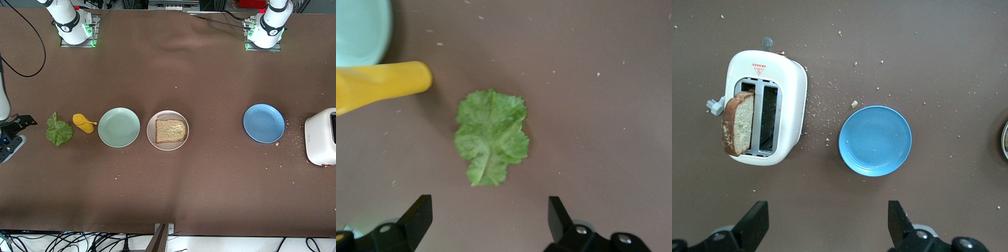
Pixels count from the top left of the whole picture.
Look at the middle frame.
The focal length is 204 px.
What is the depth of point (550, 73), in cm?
25.8
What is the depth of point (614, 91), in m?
0.243
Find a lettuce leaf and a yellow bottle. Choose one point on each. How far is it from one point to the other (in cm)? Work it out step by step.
Lettuce leaf: pixel (491, 136), depth ≈ 30.2 cm
Yellow bottle: pixel (381, 86), depth ≈ 22.8 cm
Offset in the image plane ≈ 13.4 cm
Depth offset = 30.2 − 22.8 = 7.4 cm
Total distance = √(offset in the image plane² + depth offset²) = √(13.4² + 7.4²) = 15.3 cm
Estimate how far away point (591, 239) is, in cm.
9.7
